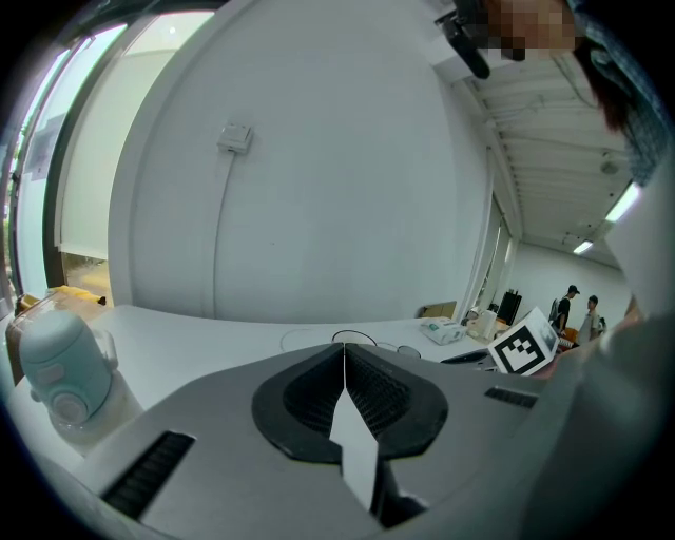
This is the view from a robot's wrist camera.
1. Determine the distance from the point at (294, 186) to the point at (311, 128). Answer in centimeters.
20.9cm
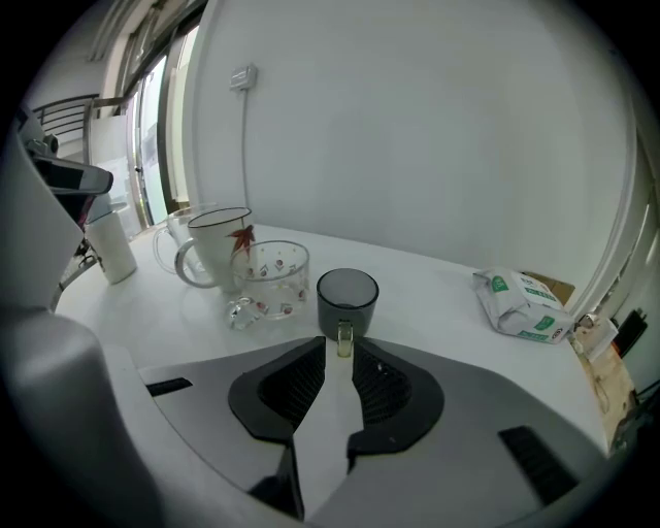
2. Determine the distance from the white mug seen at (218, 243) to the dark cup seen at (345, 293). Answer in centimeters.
13.7cm
